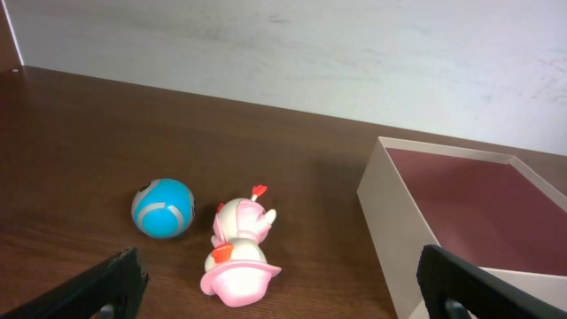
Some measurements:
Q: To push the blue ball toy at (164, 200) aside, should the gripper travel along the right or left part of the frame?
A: Left
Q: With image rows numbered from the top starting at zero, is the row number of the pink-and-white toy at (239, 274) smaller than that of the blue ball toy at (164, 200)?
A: No
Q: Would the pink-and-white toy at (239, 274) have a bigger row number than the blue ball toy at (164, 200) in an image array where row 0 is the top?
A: Yes
